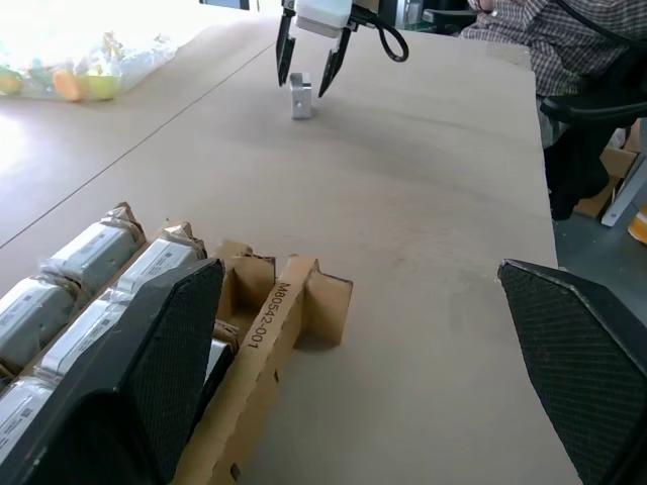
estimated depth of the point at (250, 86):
0.487 meters
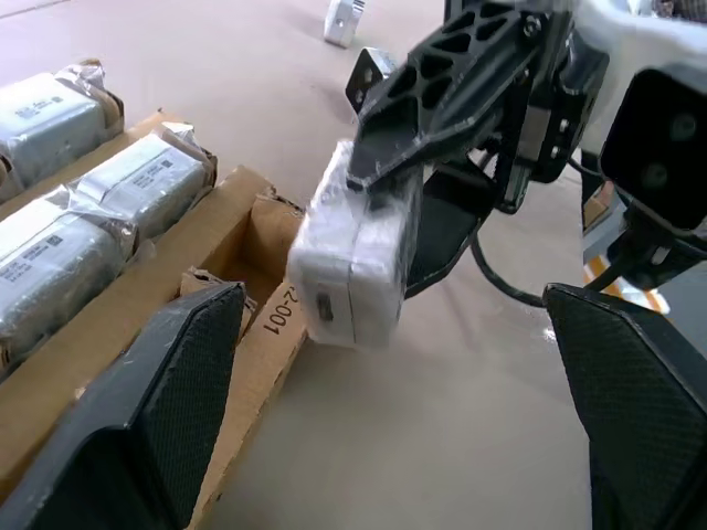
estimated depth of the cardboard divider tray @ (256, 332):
0.144 meters
